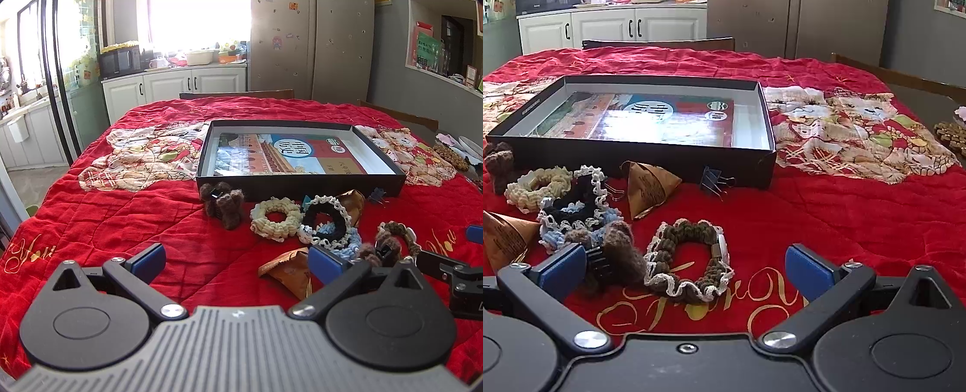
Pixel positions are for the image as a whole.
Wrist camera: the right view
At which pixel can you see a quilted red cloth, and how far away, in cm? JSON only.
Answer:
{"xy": [841, 207], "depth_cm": 29.7}

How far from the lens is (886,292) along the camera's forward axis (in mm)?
84

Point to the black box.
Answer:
[645,159]

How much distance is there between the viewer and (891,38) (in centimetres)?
135.6

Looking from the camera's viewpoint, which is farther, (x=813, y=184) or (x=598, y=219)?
(x=813, y=184)

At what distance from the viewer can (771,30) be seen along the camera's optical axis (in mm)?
1381

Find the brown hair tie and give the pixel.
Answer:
(688, 264)

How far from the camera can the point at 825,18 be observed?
1.32 m

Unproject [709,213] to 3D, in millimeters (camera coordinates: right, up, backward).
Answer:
(-13, -15, -281)

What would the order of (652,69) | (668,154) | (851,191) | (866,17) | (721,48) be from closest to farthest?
(668,154) → (851,191) → (652,69) → (721,48) → (866,17)

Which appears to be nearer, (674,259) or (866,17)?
(674,259)

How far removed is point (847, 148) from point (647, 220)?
0.26 metres

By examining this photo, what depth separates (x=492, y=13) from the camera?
1.51 metres

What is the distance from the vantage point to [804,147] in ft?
1.24

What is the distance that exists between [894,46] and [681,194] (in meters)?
1.58

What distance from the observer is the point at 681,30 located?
171.0 cm

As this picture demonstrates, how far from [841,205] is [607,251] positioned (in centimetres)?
21.6

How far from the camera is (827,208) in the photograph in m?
0.30

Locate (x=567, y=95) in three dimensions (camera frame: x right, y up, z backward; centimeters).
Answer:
(-24.9, 15.8, -45.4)

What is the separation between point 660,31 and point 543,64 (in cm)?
128.3
